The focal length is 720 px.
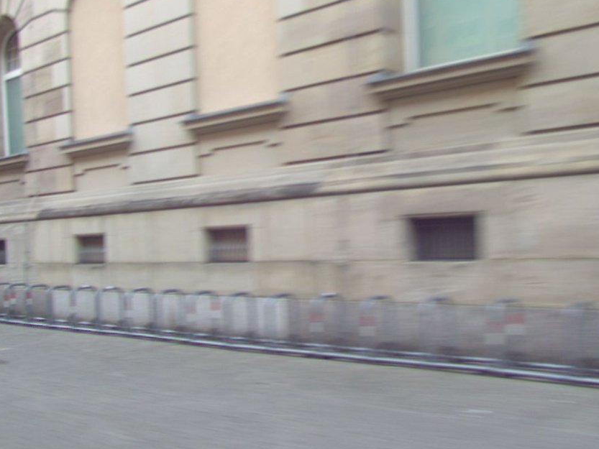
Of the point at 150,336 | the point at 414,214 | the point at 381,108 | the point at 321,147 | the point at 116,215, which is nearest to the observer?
the point at 414,214

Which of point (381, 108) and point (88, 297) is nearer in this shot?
point (381, 108)

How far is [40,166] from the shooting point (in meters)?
13.4

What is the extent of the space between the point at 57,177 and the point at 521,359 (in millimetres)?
9227

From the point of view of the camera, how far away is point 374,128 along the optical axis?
8.47m

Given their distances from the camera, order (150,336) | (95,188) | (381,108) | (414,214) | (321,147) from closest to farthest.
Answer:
1. (414,214)
2. (381,108)
3. (321,147)
4. (150,336)
5. (95,188)

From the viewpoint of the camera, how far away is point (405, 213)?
7.89 m

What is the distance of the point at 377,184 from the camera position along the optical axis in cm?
813

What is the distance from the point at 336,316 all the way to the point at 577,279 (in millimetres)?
2827

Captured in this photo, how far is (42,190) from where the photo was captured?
13457 mm

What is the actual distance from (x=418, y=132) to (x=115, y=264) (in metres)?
5.63

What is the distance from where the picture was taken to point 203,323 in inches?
388

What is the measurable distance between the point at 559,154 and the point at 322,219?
9.63ft

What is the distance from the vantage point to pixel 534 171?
6916 mm

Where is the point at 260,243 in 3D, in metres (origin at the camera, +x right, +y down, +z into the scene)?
(-0.50, 0.25, 9.36)

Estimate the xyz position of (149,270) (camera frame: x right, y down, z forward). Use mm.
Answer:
(-2263, 684, 10886)

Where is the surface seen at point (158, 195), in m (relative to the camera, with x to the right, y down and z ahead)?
(-2.15, -0.43, 10.98)

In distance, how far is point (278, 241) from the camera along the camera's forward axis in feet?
30.0

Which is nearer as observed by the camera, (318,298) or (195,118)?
(318,298)

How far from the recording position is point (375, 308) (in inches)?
320

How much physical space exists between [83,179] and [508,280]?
8.24m

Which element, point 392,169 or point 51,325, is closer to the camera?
point 392,169

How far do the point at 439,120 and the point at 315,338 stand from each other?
9.52ft
